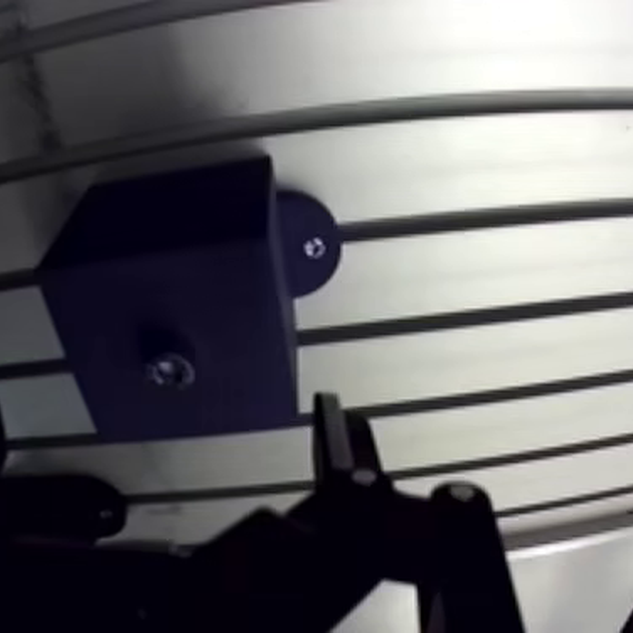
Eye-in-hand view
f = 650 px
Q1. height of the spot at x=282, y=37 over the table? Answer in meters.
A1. The spot at x=282, y=37 is 0.000 m above the table.

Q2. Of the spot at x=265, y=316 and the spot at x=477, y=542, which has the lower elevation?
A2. The one that's lower is the spot at x=265, y=316.

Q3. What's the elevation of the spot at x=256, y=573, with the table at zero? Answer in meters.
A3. Measured up from the table, the spot at x=256, y=573 is at 0.181 m.

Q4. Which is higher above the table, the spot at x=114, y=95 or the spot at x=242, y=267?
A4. The one that's higher is the spot at x=242, y=267.

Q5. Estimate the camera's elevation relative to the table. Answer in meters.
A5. The camera is 0.237 m above the table.

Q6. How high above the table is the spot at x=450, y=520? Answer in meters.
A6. The spot at x=450, y=520 is 0.166 m above the table.

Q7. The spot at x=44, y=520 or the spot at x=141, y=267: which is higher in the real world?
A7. Of the spot at x=44, y=520 and the spot at x=141, y=267, the spot at x=141, y=267 is higher.

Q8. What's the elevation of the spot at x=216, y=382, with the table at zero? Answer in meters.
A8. Measured up from the table, the spot at x=216, y=382 is at 0.071 m.

